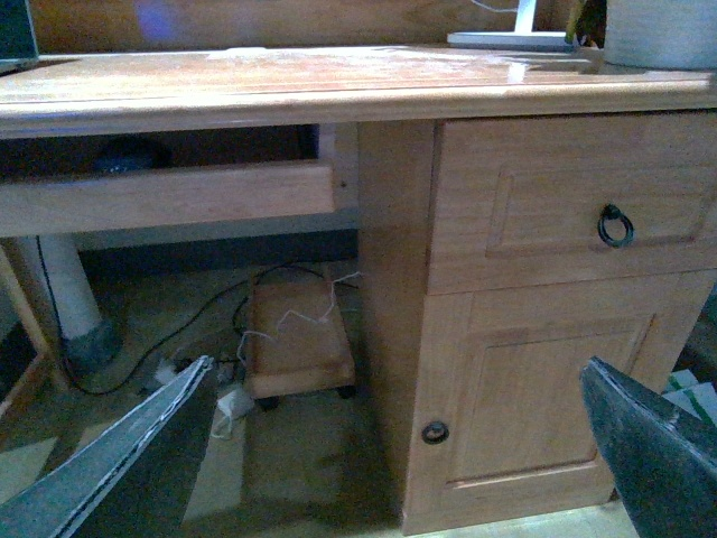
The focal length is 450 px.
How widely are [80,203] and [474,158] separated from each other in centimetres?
35.7

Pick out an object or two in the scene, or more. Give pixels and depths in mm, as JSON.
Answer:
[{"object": "mouse", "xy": [119, 156], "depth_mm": 388}]

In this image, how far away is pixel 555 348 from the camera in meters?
0.596

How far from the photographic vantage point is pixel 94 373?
122.9cm

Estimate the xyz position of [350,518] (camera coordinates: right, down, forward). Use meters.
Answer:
(-0.016, 0.467, 0.848)

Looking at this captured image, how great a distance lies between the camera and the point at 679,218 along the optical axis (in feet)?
1.657

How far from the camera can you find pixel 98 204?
1.262 feet

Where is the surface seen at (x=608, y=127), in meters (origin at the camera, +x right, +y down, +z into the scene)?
(0.243, -0.143, 0.429)

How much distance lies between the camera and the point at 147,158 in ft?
1.297

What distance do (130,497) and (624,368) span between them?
718 mm

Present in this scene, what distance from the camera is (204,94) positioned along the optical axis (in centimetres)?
36.1

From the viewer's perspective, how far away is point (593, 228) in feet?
1.618

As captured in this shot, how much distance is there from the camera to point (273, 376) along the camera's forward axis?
108.2cm

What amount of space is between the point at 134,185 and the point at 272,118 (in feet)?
0.435

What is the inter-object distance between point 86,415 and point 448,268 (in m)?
1.044

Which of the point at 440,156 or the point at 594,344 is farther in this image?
the point at 594,344

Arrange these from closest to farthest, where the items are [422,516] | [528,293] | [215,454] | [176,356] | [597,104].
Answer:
[597,104] < [528,293] < [422,516] < [215,454] < [176,356]

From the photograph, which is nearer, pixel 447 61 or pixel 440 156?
pixel 440 156
